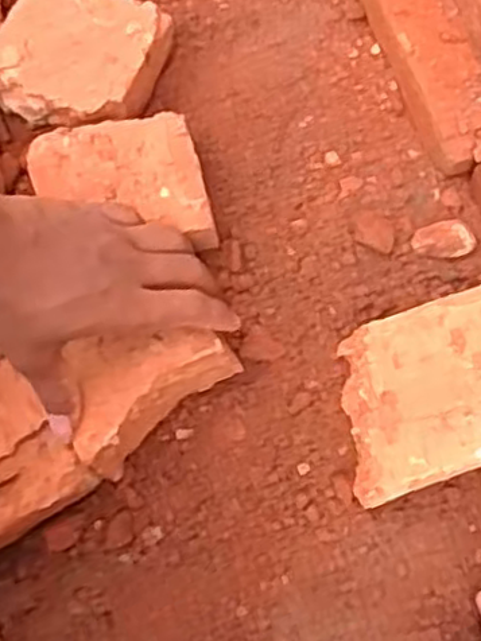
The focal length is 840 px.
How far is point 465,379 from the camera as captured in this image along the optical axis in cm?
51.0

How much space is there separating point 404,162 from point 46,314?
281 mm

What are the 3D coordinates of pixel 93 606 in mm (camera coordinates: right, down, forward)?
(-87, 174, 558)

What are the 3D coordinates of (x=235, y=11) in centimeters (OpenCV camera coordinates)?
(-0.5, -24.1, 63.9)

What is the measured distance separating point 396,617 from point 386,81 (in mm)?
375

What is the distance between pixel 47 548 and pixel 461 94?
39.7 cm

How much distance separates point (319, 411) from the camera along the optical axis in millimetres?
565

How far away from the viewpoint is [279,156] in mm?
610

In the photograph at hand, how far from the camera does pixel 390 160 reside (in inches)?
23.55

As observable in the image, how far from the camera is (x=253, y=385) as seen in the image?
1.867 feet

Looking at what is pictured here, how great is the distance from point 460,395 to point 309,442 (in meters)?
0.110

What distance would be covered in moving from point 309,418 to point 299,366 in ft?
0.112

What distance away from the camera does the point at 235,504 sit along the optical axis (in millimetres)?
559

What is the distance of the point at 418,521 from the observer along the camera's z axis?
54.7 cm

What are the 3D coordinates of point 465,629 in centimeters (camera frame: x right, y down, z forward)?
(14.1, 19.0, 52.8)

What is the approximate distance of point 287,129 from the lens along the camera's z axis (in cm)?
61.6

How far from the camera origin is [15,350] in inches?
18.74

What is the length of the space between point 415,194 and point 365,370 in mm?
150

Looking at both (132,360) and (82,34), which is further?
(82,34)
